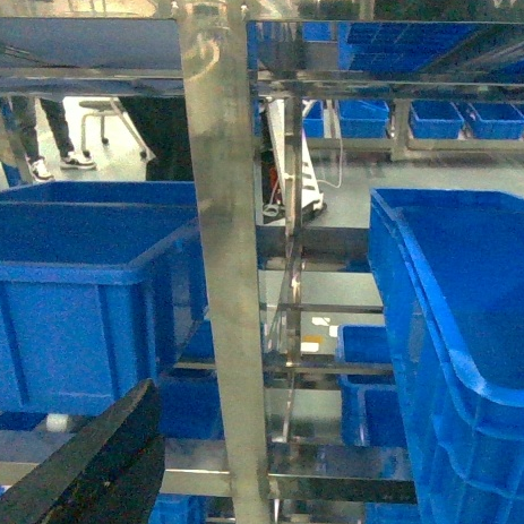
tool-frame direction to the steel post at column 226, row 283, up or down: down
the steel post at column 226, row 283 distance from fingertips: 24.0 centimeters
